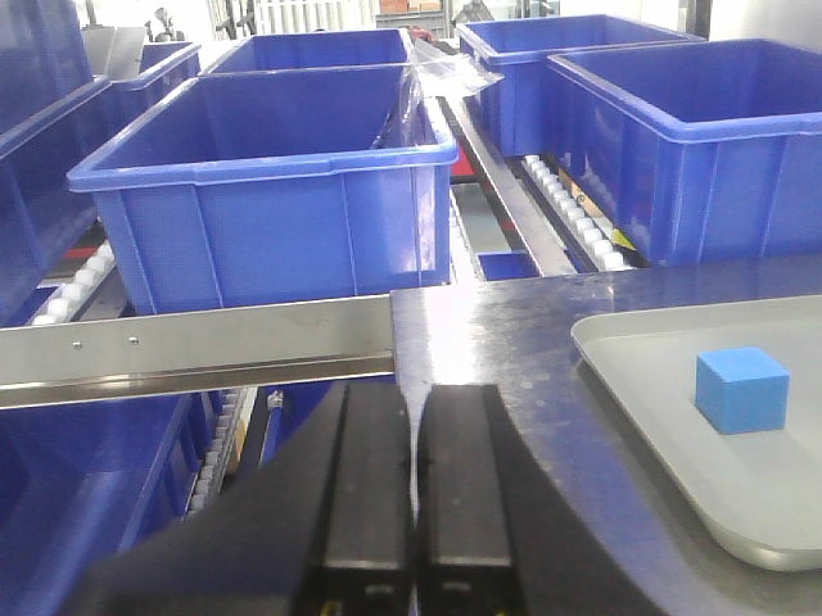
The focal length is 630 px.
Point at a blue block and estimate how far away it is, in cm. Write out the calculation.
Location: (741, 389)
Edges: (741, 348), (741, 433)
Size in pixels = 433 - 348 = 85 px
Actual size ~ 4.9 cm
Distance from the camera = focal length * actual size / size in pixels = 630 * 4.9 / 85 = 36.3 cm
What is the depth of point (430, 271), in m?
0.646
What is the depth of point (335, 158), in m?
0.568
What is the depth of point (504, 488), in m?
0.087
